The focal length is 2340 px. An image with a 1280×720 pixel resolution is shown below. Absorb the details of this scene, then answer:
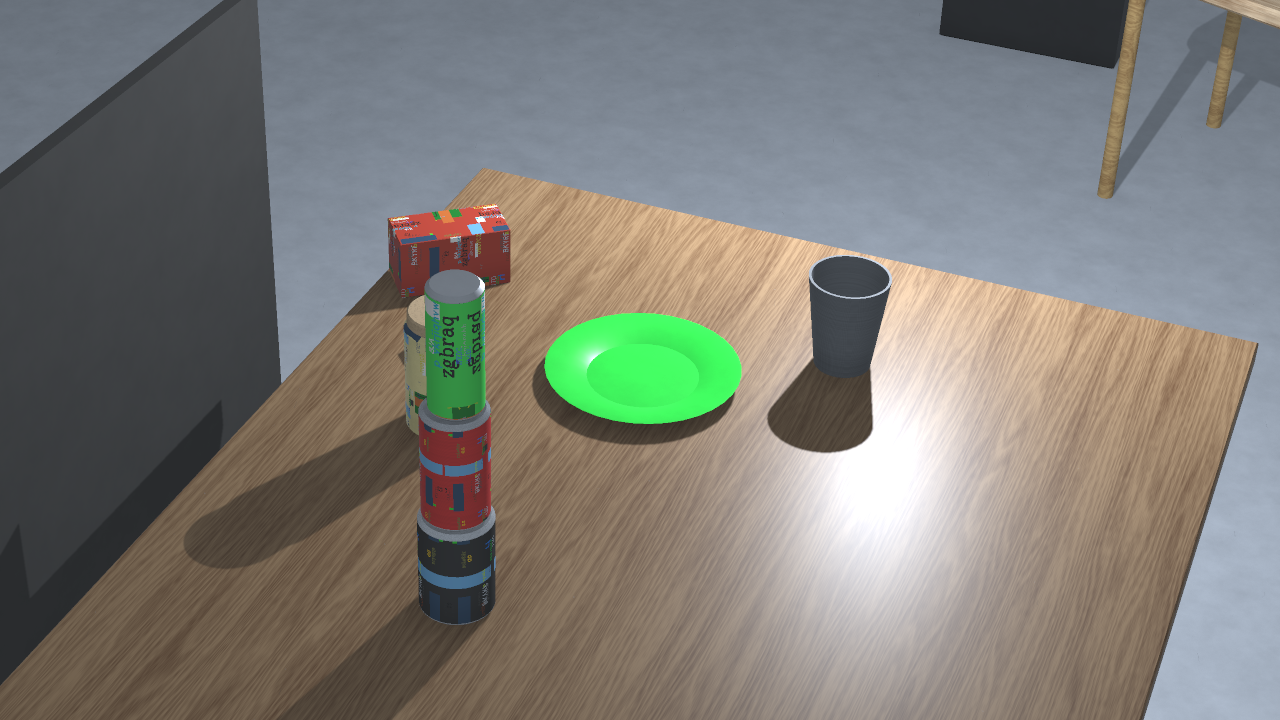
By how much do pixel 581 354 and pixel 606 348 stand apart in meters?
0.034

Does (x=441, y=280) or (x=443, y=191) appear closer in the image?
(x=441, y=280)

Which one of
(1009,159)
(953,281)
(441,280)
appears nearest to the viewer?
(441,280)

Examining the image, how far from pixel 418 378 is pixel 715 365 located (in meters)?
0.355

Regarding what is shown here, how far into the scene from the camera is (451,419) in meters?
2.108

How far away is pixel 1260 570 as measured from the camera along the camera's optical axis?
131.41 inches

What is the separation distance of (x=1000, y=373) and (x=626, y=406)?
1.410 feet

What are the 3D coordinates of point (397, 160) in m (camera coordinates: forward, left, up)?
(4.240, 0.440, 0.362)

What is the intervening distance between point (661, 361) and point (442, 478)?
52.8cm

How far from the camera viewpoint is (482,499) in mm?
2168

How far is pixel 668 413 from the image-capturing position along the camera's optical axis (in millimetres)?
2517

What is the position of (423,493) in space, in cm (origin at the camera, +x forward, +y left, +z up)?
(216.8, 20.1, -12.4)

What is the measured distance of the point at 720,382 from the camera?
257.0 centimetres

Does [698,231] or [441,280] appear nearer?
[441,280]

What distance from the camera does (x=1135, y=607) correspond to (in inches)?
90.24

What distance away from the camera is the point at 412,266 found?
2.692 meters

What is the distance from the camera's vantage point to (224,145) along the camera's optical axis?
2991 mm
